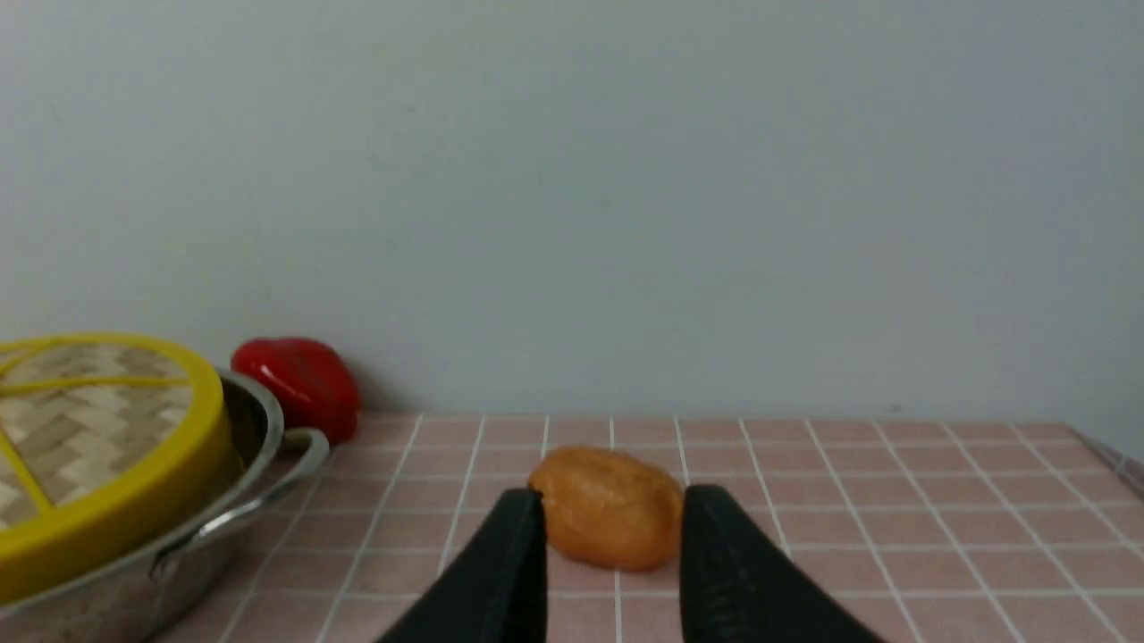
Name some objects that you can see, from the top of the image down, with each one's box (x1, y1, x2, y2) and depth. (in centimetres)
1. yellow woven basket: [0, 334, 240, 605]; 38.9 cm
2. red bell pepper: [231, 337, 361, 444]; 55.3 cm
3. metal pot: [0, 369, 330, 643]; 35.4 cm

